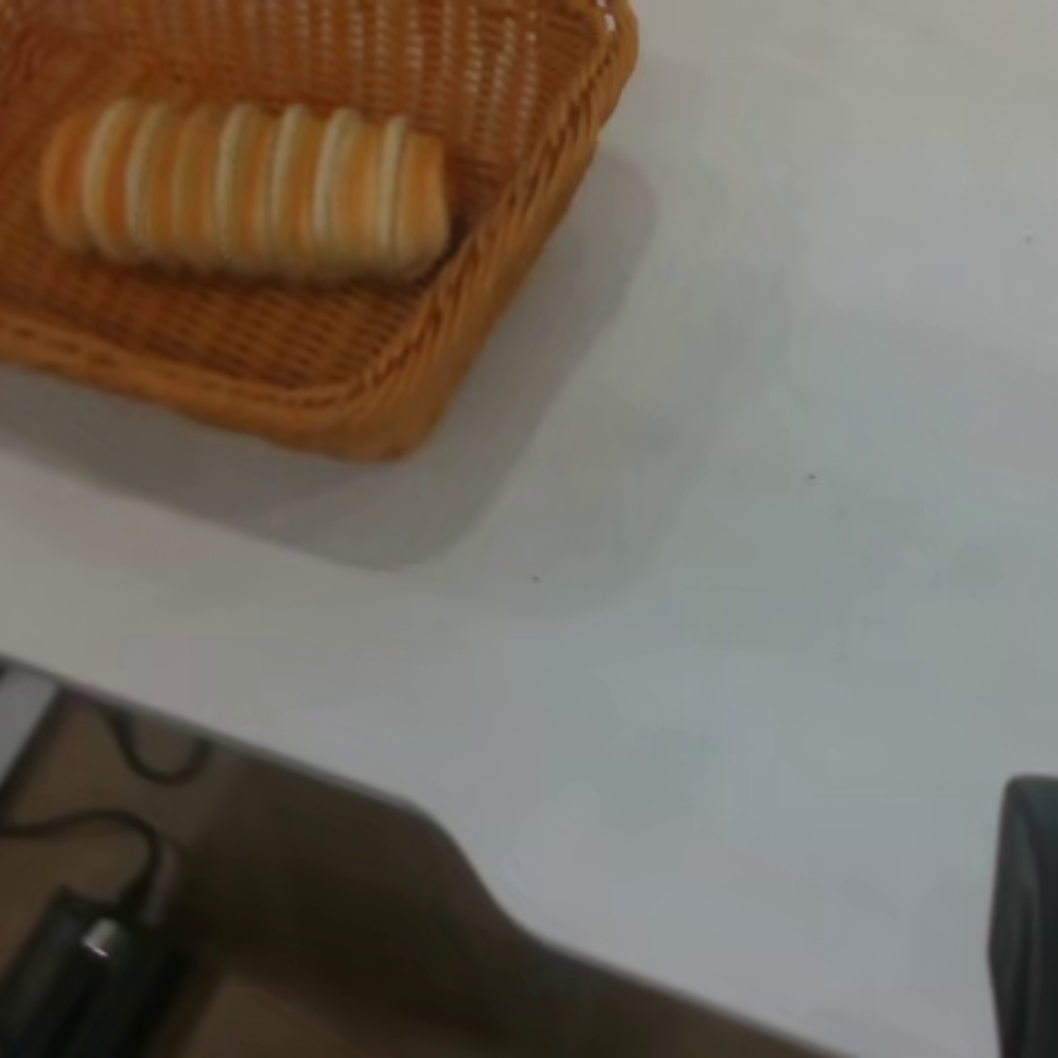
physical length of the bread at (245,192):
0.136m
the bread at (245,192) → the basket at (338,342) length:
0.058m
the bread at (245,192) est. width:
0.057m
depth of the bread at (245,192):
0.439m
